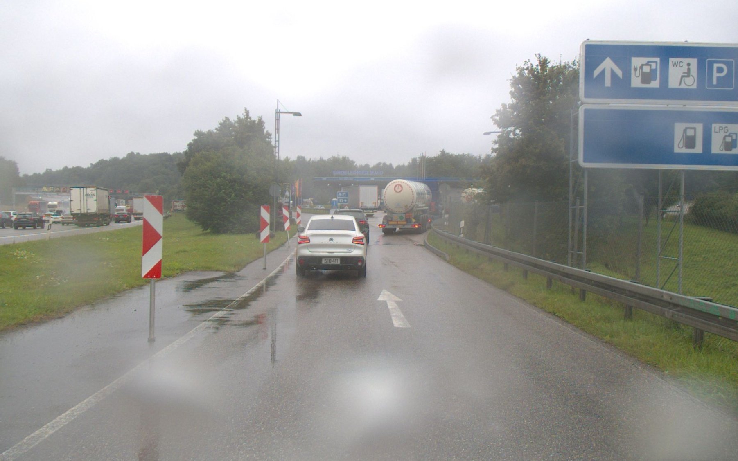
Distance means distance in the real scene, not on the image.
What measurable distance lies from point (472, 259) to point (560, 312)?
9896 mm

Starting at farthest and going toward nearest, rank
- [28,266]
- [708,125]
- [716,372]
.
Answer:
[28,266] > [708,125] > [716,372]

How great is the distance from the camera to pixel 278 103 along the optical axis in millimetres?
18221

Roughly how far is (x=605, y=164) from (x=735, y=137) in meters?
2.90

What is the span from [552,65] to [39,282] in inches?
487

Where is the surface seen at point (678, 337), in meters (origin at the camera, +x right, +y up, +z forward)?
(3.85, -1.27, 8.27)

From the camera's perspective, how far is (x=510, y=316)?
34.1 feet

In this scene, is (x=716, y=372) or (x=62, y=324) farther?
(x=62, y=324)

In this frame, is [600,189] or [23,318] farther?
[600,189]

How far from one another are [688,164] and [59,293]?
13.0 m

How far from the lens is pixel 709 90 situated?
14.0 m

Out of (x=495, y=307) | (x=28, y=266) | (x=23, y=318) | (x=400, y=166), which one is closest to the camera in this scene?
(x=23, y=318)

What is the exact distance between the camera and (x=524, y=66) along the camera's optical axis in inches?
563

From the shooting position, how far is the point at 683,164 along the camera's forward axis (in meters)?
14.0

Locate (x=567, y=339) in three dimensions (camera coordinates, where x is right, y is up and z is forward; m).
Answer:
(2.56, -1.34, 8.54)

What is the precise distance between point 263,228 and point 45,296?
7237mm

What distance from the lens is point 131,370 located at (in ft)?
26.1

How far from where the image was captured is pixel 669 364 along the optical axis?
7196 millimetres

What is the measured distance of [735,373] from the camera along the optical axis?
6.46 metres

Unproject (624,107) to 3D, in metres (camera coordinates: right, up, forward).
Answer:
(5.41, 2.49, 14.00)

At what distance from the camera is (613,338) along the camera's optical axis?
862 centimetres

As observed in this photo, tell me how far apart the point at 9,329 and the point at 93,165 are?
2627 millimetres

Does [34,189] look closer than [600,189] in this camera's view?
Yes
